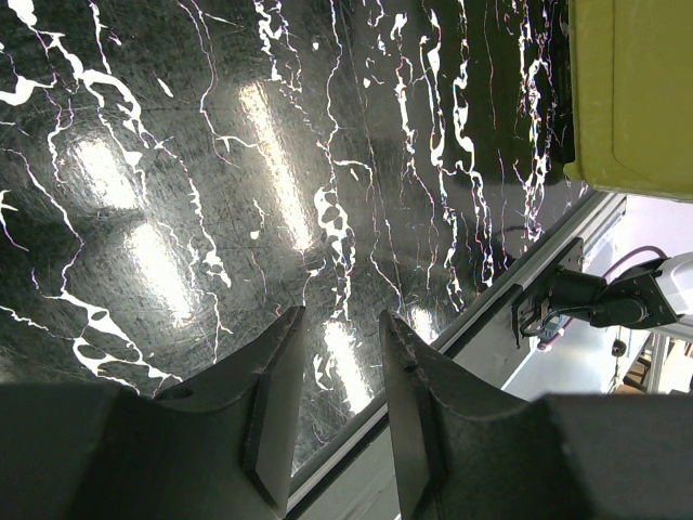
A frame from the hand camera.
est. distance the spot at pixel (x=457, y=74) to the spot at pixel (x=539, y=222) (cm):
25.8
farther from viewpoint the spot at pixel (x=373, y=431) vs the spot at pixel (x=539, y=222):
spot at pixel (x=539, y=222)
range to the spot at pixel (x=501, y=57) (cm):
40.7
